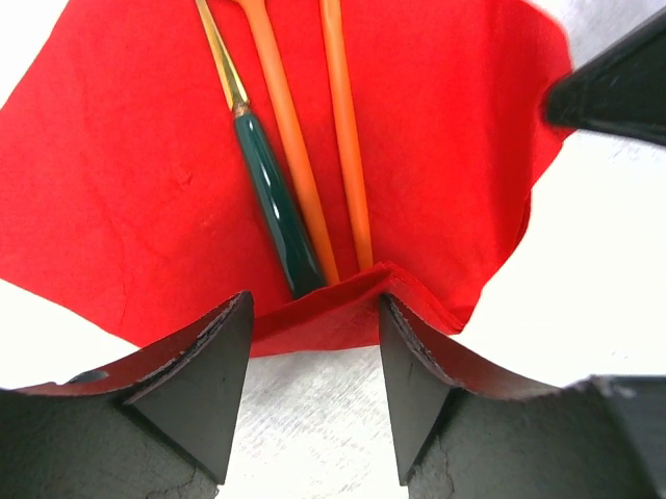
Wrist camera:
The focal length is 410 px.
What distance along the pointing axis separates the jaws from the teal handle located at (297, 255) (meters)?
0.021 m
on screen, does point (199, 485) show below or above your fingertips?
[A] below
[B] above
[A]
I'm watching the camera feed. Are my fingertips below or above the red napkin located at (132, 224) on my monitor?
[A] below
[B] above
[A]
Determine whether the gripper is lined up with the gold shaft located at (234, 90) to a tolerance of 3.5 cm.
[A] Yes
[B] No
[B]
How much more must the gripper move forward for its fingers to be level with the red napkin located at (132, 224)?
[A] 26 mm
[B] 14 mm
[A]
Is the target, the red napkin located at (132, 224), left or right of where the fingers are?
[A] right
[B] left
[B]
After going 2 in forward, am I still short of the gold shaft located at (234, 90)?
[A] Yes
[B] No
[A]
